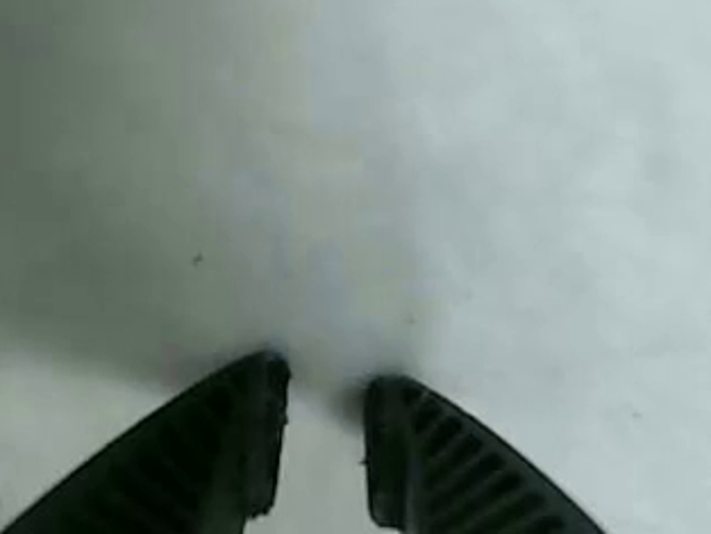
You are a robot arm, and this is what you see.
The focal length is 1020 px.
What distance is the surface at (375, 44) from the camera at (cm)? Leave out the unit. 10.8
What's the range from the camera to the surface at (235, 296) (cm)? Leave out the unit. 13.1
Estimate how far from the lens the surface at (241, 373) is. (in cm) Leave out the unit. 12.8
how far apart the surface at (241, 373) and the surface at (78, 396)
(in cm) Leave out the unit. 3.0
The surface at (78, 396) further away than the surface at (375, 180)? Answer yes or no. yes
